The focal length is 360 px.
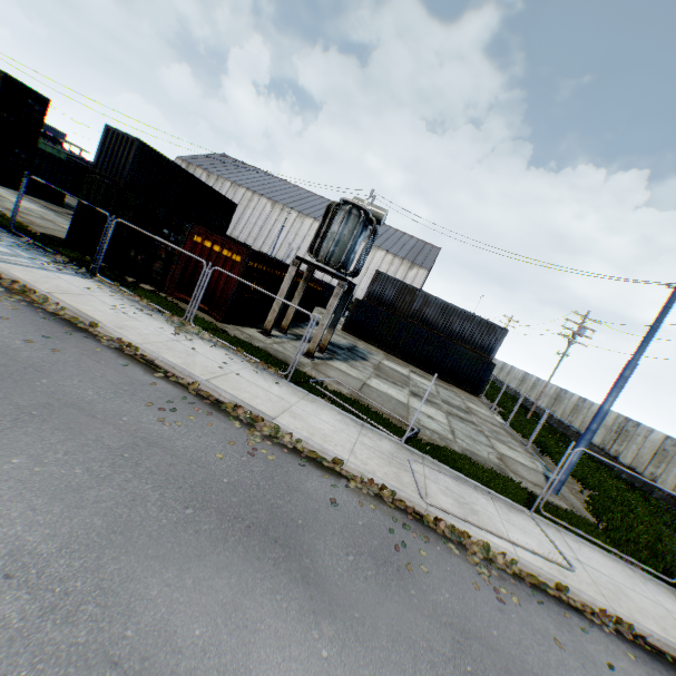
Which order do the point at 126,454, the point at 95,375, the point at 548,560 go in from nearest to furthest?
the point at 126,454 < the point at 95,375 < the point at 548,560

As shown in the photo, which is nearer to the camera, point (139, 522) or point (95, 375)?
point (139, 522)

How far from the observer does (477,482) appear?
984cm

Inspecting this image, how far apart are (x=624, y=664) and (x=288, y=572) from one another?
5768 millimetres

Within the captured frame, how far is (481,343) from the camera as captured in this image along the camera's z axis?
30.2 m

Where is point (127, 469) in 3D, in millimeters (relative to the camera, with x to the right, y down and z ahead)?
(-2857, 1785, 4802)

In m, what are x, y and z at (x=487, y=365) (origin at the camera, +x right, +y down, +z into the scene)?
(11.62, 2.17, 27.76)

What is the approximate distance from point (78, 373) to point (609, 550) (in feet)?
44.4

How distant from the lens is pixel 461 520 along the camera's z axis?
7.30 m

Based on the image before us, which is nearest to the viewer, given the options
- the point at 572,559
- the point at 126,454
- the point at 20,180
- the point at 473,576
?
the point at 126,454

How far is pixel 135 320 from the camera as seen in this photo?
9866 millimetres

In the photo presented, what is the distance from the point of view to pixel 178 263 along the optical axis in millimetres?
14023

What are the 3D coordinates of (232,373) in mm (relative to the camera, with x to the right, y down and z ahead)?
(-2774, 936, 9327)

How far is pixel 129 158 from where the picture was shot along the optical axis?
21317mm

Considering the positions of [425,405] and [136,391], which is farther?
[425,405]

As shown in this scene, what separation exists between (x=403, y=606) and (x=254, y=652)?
2.23m

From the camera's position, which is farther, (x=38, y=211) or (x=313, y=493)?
(x=38, y=211)

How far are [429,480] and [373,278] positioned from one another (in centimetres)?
2470

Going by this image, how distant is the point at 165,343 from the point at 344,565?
6.96m

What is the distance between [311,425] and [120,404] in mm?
3981

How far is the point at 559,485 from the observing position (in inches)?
475

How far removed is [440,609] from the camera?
16.2 feet

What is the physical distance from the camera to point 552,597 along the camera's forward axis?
6501 millimetres
